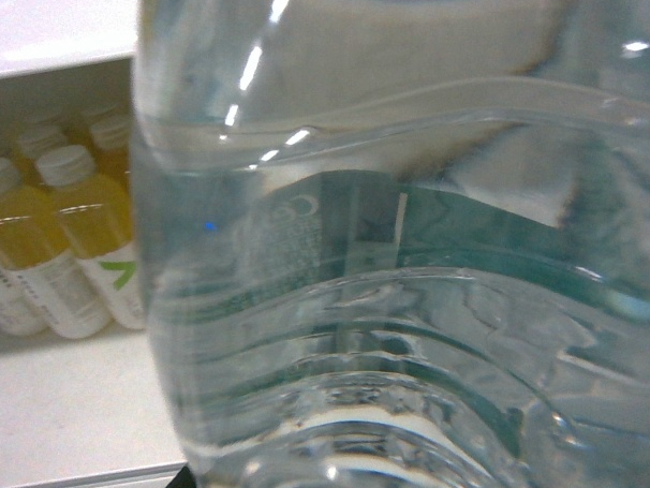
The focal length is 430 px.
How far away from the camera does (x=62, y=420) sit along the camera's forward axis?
37.5 centimetres

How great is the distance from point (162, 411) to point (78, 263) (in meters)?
0.152

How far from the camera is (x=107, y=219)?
0.366 meters

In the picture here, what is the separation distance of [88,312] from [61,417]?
9.7 cm

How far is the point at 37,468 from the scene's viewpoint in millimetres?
344

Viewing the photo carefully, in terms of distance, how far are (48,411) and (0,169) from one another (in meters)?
0.217

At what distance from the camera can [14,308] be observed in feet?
1.396

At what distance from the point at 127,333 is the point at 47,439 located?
0.114m

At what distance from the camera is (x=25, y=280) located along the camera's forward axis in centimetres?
39.7

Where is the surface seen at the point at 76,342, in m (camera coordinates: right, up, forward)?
(-0.258, -0.103, 0.447)

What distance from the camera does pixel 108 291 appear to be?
407mm

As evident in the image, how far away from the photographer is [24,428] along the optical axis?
37.4 centimetres

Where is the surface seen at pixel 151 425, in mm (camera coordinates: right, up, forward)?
(-145, -152, 358)

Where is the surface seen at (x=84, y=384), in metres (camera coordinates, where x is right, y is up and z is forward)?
(-0.225, -0.132, 0.402)

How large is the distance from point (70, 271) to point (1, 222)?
0.224 feet

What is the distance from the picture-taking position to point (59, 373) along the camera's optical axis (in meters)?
0.418

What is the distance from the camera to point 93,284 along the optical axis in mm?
405

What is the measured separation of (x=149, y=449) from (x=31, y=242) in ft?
0.685
